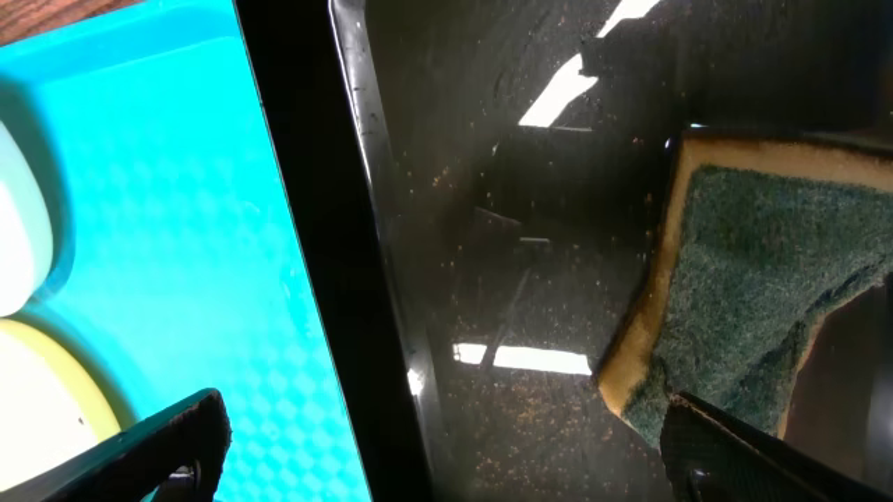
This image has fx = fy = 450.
If I wanted my jaws lined up with the sponge near 776,237, how far would I slide sideways?
A: right: 8.1 centimetres
B: left: 8.1 centimetres
Answer: A
What's the range from the camera to the sponge near 776,237?
A: 10.9 centimetres
B: 19.4 centimetres
C: 34.5 centimetres
D: 61.5 centimetres
Answer: A
What up/down adjustment of the end effector, in its own frame, centers it on the sponge near 776,237?
A: down: 2.8 centimetres
B: up: 2.8 centimetres
Answer: B
